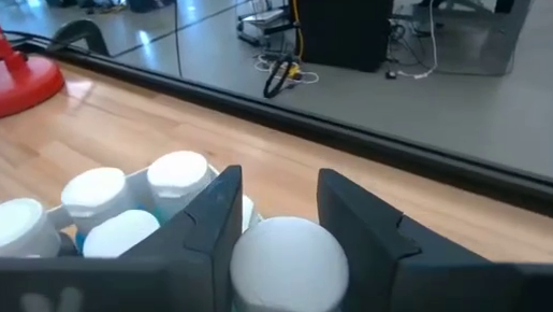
Input: Find the depth of pixel (378,151).
a. 0.31 m
b. 0.45 m
Output: a.
Input: What is the depth value of the white-capped bottle at (288,264)?
a. 0.04 m
b. 0.08 m
c. 0.02 m
Output: b.
Input: What's the distance to pixel (131,9) from the camera position?
a. 9.93 m
b. 3.92 m
c. 6.24 m
Output: b.
Input: Depth estimate for pixel (226,251), please.
a. 0.03 m
b. 0.05 m
c. 0.07 m
d. 0.02 m
Output: c.
Input: distance camera pixel (335,70)
a. 2.37 m
b. 3.34 m
Output: a.
Input: how far apart pixel (378,151) and the white-capped bottle at (288,264)
a. 0.14 m
b. 0.25 m
c. 0.07 m
Output: b.
Input: Is the distance from the camera to pixel (344,34) smaller than the distance from the camera to pixel (187,80)?
a. Yes
b. No
Output: b.
Input: Is the gap between the camera and pixel (133,6) smaller than 8 m?
a. No
b. Yes
Output: b.
